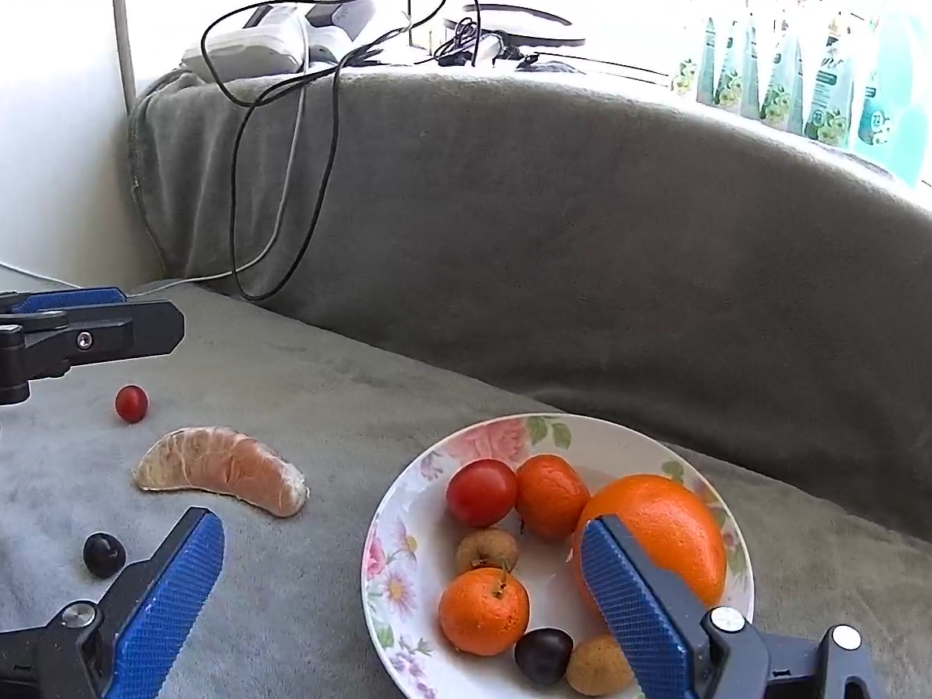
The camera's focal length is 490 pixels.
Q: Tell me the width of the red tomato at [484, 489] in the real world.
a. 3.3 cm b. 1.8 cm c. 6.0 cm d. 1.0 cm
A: a. 3.3 cm
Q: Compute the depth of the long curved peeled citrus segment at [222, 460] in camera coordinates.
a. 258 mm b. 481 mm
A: a. 258 mm
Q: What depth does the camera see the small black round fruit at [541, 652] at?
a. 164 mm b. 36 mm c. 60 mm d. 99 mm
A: a. 164 mm
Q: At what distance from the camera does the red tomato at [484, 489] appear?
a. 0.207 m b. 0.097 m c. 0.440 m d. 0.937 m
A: a. 0.207 m
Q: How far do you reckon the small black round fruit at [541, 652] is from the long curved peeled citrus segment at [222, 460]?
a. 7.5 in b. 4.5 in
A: a. 7.5 in
